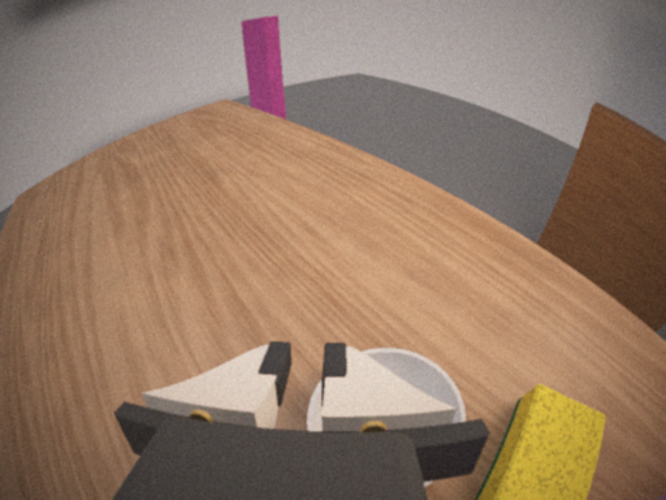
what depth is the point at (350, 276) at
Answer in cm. 26.7 centimetres
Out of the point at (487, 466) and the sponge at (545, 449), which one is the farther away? the point at (487, 466)
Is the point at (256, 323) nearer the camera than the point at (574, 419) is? no
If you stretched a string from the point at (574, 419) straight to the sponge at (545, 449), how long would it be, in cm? 3.2 centimetres
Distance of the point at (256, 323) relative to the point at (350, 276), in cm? 9.2 centimetres
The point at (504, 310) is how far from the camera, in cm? 23.3 centimetres
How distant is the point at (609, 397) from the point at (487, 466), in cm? 13.7 centimetres
